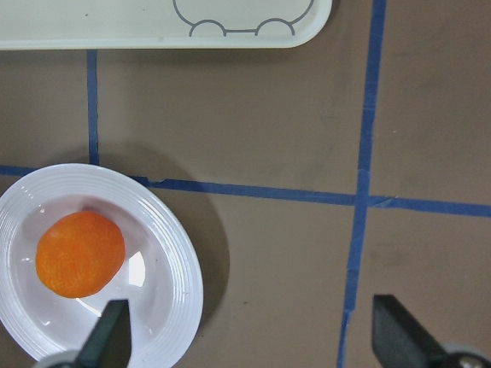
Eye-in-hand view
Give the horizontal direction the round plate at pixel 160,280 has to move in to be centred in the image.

right

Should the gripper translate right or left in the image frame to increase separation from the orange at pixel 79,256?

right

